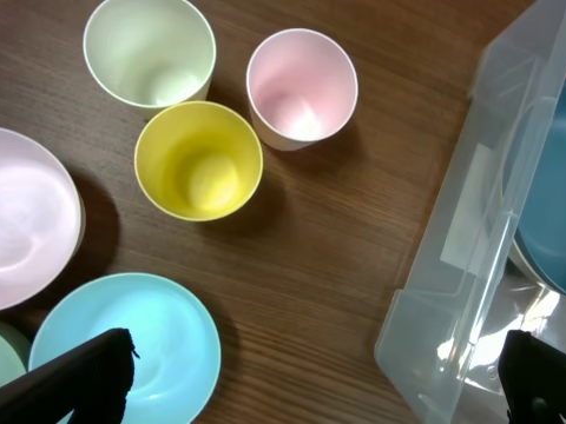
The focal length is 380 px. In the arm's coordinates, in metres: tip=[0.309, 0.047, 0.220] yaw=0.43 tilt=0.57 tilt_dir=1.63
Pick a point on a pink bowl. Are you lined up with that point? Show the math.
Pink bowl: at (0, 218)
Where the gripper would land: (255, 272)
Error right in the image ≈ -0.189 m
Error up in the image ≈ 0.042 m
Image right, in the arm's axes = (cos(yaw), sin(yaw)) = (cos(0.43), sin(0.43)) = (0.909, 0.417)
Image up, in the arm's axes = (-sin(yaw), cos(yaw)) = (-0.417, 0.909)
Move = error right × image right + error up × image up = -0.189 × (0.909, 0.417) + 0.042 × (-0.417, 0.909) = (-0.189, -0.041) m
Goal = tip + move = (0.309, 0.047) + (-0.189, -0.041) = (0.120, 0.006) m
Length of the move = √((-0.189)² + (-0.041)²) = 0.193 m
Lined up (within 0.02 m)? 0.193 ≥ 0.02, so no
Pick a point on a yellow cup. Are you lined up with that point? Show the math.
Yellow cup: at (197, 159)
Where the gripper would land: (255, 272)
Error right in the image ≈ -0.050 m
Error up in the image ≈ 0.093 m
Image right, in the arm's axes = (cos(yaw), sin(yaw)) = (cos(0.43), sin(0.43)) = (0.909, 0.417)
Image up, in the arm's axes = (-sin(yaw), cos(yaw)) = (-0.417, 0.909)
Move = error right × image right + error up × image up = -0.050 × (0.909, 0.417) + 0.093 × (-0.417, 0.909) = (-0.084, 0.064) m
Goal = tip + move = (0.309, 0.047) + (-0.084, 0.064) = (0.225, 0.111) m
Length of the move = √((-0.084)² + 0.064²) = 0.106 m
Lined up (within 0.02 m)? 0.106 ≥ 0.02, so no
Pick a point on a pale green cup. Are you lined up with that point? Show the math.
Pale green cup: at (149, 50)
Where the gripper would land: (255, 272)
Error right in the image ≈ -0.086 m
Error up in the image ≈ 0.172 m
Image right, in the arm's axes = (cos(yaw), sin(yaw)) = (cos(0.43), sin(0.43)) = (0.909, 0.417)
Image up, in the arm's axes = (-sin(yaw), cos(yaw)) = (-0.417, 0.909)
Move = error right × image right + error up × image up = -0.086 × (0.909, 0.417) + 0.172 × (-0.417, 0.909) = (-0.150, 0.120) m
Goal = tip + move = (0.309, 0.047) + (-0.150, 0.120) = (0.159, 0.167) m
Length of the move = √((-0.150)² + 0.120²) = 0.192 m
Lined up (within 0.02 m)? 0.192 ≥ 0.02, so no
